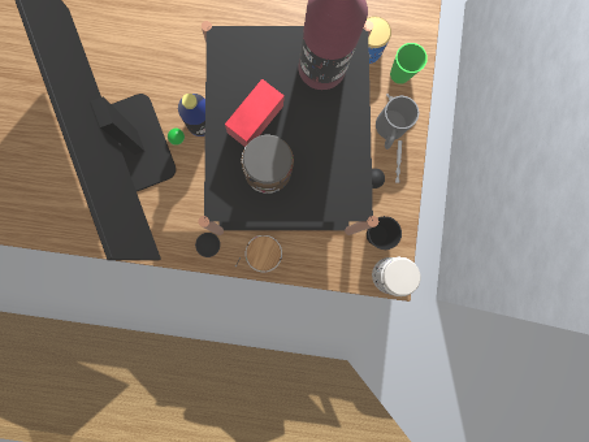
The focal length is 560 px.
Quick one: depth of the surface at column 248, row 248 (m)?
1.20 m
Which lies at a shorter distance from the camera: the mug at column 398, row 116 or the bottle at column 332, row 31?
the bottle
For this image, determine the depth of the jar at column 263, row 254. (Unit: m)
1.20 m
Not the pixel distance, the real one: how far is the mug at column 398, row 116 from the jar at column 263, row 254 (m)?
0.47 m
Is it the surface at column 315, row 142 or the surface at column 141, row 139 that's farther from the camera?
the surface at column 141, row 139
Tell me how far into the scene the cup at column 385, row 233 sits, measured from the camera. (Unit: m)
1.31 m
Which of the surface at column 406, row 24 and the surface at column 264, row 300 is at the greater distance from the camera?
the surface at column 264, row 300
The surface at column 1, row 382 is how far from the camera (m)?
1.17 m
